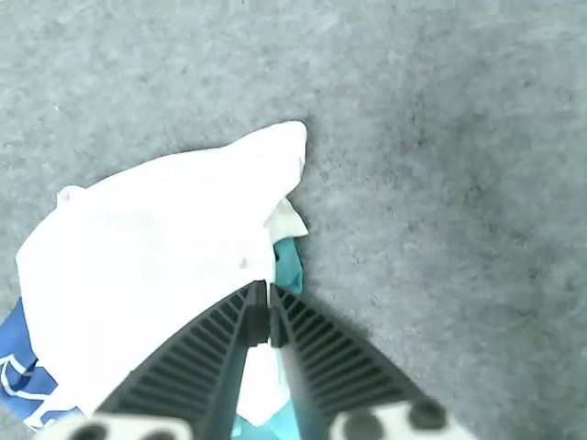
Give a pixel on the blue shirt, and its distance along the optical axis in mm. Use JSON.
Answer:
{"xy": [18, 386], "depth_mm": 261}

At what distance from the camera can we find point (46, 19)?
1.223ft

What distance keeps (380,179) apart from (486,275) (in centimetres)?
9.6

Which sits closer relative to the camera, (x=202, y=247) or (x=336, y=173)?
(x=202, y=247)

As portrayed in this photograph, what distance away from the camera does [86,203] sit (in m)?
0.285

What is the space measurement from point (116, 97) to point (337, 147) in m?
0.192

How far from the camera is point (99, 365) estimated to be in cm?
25.2

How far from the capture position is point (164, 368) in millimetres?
92

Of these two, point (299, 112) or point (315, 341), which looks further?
point (299, 112)

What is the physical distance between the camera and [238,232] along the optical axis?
0.262 m

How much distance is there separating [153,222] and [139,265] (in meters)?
0.038

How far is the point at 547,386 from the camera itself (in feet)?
0.865

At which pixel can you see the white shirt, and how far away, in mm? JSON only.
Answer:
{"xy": [157, 238], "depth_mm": 270}

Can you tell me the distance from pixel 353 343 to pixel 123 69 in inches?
13.16

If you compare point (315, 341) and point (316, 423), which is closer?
point (316, 423)

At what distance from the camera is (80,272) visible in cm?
25.7

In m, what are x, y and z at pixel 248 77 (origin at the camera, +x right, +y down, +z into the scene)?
(-0.035, -0.113, 0.326)

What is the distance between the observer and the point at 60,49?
36.6 cm

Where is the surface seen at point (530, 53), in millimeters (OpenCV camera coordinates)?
(165, -116, 287)
